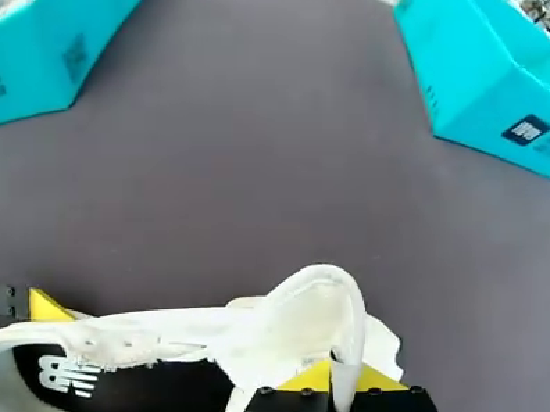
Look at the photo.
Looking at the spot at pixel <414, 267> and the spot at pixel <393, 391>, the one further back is the spot at pixel <414, 267>.
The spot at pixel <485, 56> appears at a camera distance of 8.2 in.
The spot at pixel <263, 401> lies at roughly 2.9 in from the camera.
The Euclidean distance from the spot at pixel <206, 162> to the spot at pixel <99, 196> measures 3.9 in.
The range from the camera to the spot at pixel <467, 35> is 9.1 in.
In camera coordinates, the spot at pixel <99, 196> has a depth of 8.6 in.
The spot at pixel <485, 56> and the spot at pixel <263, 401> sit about 12.9 in from each other.
